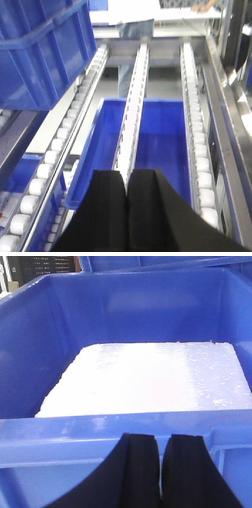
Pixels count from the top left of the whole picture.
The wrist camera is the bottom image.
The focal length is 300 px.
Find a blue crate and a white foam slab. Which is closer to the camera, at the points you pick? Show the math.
Blue crate: at (148, 311), depth: about 58.8 cm
White foam slab: at (148, 378), depth: about 39.2 cm
Compare the depths: 39.2 < 58.8
Closer: white foam slab
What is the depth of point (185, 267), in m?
0.560
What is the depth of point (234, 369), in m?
0.399
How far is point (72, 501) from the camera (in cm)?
7.7
